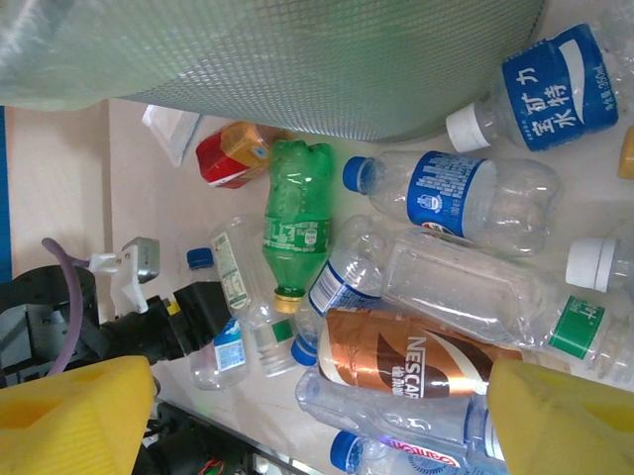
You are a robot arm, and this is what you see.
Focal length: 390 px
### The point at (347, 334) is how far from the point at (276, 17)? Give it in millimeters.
208

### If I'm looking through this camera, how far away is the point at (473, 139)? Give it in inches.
10.2

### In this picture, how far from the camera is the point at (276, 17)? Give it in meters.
0.122

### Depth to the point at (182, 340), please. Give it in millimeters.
373

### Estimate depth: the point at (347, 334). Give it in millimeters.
274

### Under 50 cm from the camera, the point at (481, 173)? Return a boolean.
True

